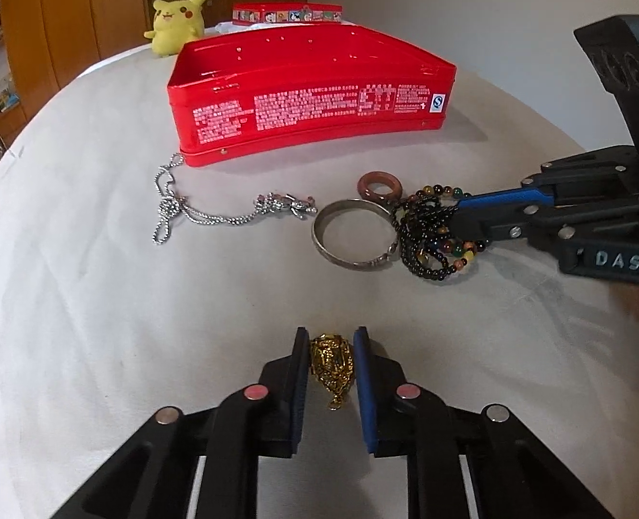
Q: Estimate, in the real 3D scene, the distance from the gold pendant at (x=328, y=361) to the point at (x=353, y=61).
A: The distance is about 19.7 cm.
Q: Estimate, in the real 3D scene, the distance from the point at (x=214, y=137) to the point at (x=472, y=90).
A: The distance is about 39.7 cm.
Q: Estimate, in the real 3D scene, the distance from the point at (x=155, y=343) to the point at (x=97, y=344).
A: The distance is about 3.7 cm.
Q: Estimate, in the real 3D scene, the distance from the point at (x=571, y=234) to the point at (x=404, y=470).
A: The distance is about 11.2 cm.
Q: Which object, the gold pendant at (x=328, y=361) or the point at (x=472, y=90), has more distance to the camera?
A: The more distant is the point at (x=472, y=90).
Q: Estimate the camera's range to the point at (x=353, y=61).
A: It's roughly 17.8 cm from the lens.
